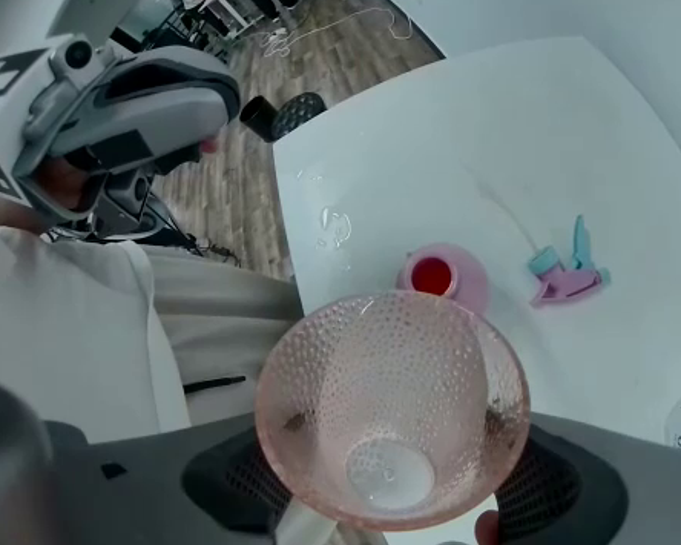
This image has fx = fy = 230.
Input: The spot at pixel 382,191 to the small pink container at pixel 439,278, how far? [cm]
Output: 21.5 centimeters
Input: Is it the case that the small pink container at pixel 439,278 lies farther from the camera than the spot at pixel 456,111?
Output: no
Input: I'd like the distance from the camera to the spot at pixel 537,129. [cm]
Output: 20.7 centimeters
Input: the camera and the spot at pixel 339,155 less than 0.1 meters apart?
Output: no
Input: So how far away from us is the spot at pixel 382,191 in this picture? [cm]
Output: 29.4 centimeters
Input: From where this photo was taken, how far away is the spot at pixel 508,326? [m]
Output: 0.198 meters
